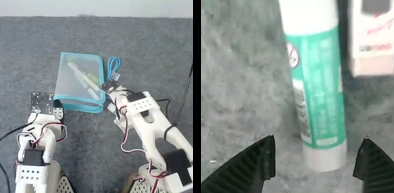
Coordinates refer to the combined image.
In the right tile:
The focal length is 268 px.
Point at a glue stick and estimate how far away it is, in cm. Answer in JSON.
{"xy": [314, 79], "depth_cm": 10.3}
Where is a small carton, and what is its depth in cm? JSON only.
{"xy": [377, 14], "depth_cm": 9.5}
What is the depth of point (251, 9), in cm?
11.0
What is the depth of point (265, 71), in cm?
12.0
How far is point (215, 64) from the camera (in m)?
0.120
